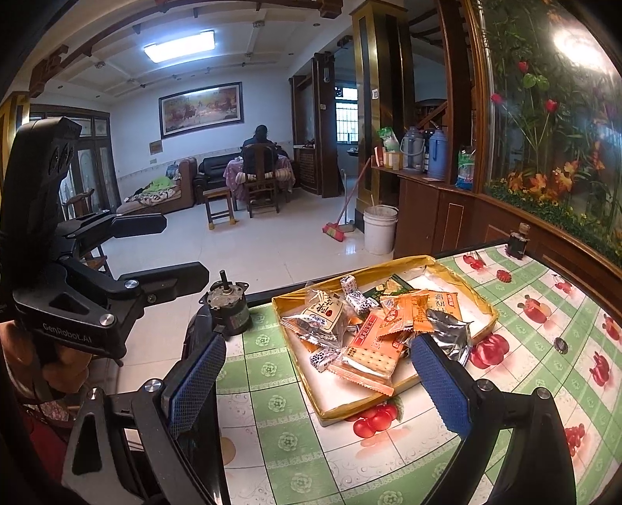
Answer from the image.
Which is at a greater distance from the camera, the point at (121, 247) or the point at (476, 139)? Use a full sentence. Of the pair the point at (121, 247) and the point at (476, 139), the one farther out is the point at (121, 247).
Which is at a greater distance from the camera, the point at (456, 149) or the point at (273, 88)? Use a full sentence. Of the pair the point at (456, 149) and the point at (273, 88), the one farther out is the point at (273, 88).
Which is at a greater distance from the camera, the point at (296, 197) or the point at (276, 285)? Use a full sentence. Of the pair the point at (296, 197) and the point at (276, 285), the one farther out is the point at (296, 197).
